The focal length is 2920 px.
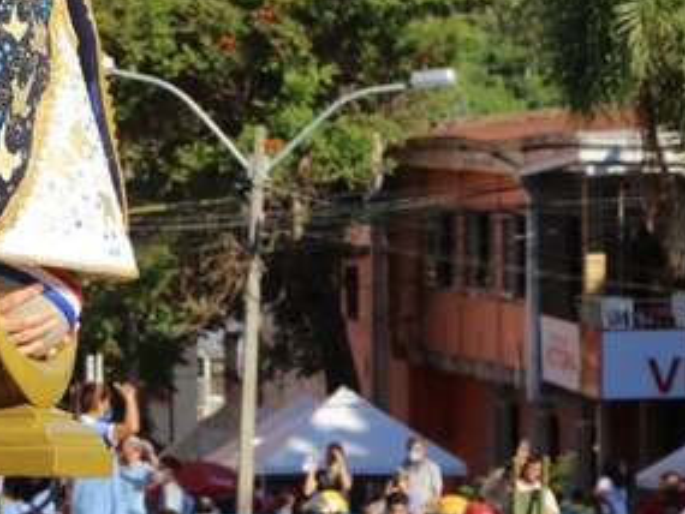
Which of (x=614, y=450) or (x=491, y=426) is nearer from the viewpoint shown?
(x=614, y=450)

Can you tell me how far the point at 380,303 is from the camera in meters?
49.5

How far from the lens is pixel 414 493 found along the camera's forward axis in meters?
23.7

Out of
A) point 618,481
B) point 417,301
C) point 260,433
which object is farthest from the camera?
point 417,301

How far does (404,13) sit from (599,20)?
13619 mm

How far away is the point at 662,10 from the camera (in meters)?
27.9

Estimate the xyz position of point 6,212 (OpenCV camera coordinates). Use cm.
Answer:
(-58, -8, 503)

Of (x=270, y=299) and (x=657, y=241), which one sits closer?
(x=657, y=241)

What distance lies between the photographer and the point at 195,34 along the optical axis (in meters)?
41.5

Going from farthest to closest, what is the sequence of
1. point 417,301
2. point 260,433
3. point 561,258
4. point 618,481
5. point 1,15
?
point 417,301 → point 561,258 → point 260,433 → point 618,481 → point 1,15

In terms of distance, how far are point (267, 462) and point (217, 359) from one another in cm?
2772

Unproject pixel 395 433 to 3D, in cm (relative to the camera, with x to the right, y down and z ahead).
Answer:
(57, 190, 3149)

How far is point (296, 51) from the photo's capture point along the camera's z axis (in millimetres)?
41633

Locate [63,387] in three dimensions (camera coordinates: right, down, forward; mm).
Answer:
(-500, 235, 5229)

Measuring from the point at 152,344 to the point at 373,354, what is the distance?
6.23 m

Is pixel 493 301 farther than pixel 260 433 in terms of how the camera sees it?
Yes

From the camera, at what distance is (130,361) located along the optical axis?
144ft

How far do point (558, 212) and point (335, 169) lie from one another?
11.7ft

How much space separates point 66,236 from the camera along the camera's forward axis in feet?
16.7

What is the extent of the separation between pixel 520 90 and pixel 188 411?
12.2 metres

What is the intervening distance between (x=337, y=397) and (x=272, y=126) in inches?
403

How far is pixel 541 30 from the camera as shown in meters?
28.8

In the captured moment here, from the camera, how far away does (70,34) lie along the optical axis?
5267 mm
